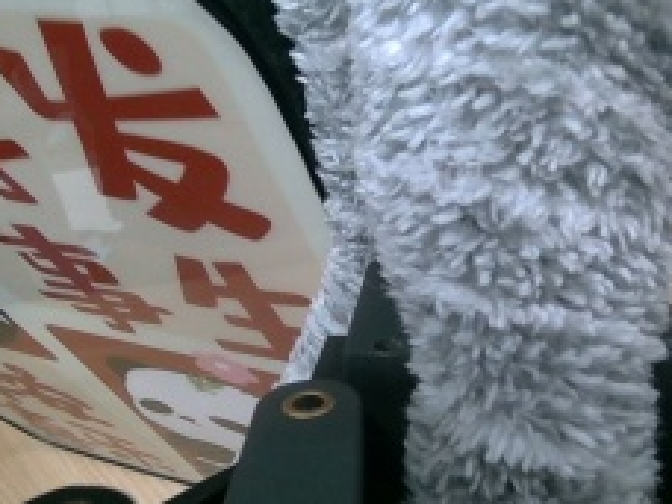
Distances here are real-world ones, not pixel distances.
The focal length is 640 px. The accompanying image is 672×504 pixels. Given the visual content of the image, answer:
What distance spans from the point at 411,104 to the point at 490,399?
0.115ft

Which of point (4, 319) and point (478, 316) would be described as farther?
point (4, 319)

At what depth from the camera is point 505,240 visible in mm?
69

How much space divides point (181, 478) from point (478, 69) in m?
0.348

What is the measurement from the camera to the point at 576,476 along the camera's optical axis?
6.9cm

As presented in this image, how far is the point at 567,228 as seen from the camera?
0.222ft

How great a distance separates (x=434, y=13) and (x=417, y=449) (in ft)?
0.167

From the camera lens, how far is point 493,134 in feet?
0.226

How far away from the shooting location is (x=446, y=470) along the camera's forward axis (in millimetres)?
74

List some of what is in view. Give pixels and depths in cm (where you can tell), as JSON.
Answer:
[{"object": "sign", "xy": [75, 210]}, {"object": "cloth", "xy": [532, 243], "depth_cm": 6.8}]

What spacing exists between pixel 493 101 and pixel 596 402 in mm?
36

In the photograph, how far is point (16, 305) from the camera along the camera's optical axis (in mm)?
228

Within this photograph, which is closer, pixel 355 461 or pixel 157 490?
pixel 355 461

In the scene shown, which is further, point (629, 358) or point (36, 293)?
point (36, 293)

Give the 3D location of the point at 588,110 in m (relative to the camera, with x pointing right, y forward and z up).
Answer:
(0.027, 0.066, 0.015)

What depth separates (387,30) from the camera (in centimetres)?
7.4

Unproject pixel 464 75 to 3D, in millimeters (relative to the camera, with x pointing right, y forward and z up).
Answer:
(14, 69, 19)

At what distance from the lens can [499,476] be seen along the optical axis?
0.233 feet
